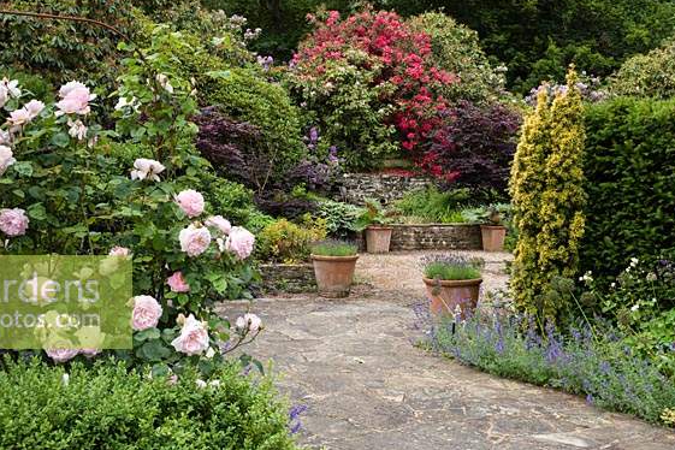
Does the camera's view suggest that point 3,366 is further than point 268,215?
No

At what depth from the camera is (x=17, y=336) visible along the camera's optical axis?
268cm

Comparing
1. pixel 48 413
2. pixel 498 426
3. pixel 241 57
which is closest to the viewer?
pixel 48 413

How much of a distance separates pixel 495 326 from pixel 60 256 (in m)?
3.73

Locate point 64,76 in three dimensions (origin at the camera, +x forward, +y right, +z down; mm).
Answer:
(9739, -3490, -1898)

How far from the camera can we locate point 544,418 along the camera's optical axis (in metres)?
4.40

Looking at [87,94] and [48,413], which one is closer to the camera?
[48,413]

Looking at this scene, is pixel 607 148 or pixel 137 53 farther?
pixel 607 148

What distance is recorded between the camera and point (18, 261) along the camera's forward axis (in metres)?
2.75

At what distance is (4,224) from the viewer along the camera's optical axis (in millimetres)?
2634

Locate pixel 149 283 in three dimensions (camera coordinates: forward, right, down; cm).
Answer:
(278, -69, 21)

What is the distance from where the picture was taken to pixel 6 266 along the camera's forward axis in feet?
8.97

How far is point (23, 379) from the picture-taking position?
90.2 inches

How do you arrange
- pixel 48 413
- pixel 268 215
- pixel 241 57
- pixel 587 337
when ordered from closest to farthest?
pixel 48 413, pixel 587 337, pixel 268 215, pixel 241 57

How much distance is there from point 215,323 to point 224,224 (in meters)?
0.38

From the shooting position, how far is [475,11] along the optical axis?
20.5 metres

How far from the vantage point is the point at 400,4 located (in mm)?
21342

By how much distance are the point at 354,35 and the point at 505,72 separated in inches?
203

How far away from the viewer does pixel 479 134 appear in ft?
42.7

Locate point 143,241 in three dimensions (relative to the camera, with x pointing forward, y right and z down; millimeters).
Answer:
(2732, -695, 58)

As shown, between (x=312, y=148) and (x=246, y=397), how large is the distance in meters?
11.0

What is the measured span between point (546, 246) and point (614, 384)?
1.51 m

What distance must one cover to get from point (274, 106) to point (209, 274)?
9.11 m
